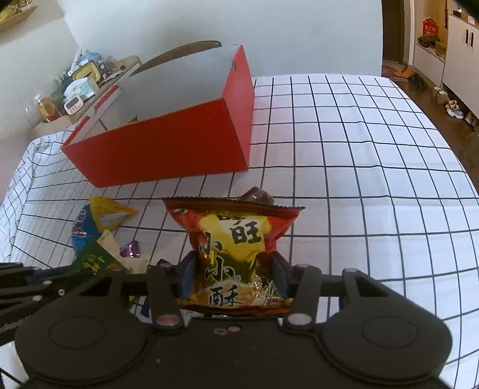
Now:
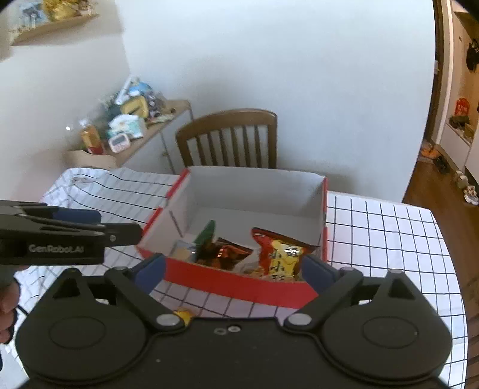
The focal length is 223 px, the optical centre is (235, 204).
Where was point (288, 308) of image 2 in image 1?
[218, 174]
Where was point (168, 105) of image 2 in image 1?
[118, 64]
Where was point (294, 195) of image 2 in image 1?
[217, 74]
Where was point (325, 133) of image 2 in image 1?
[277, 52]
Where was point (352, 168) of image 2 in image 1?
hidden
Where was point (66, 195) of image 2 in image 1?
[31, 163]
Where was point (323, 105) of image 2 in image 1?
[268, 25]
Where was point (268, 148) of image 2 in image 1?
hidden
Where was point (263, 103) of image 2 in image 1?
[207, 37]
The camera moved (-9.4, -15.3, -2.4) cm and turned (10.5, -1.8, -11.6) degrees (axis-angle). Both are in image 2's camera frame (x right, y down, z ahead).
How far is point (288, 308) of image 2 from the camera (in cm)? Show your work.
Match in image 1: (218, 174)
Lens distortion: too large to triangulate
Depth by eye ≈ 31.6 cm
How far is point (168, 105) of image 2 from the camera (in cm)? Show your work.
Match in image 1: (118, 64)
Lens distortion: too large to triangulate
Depth by eye ≈ 109.8 cm
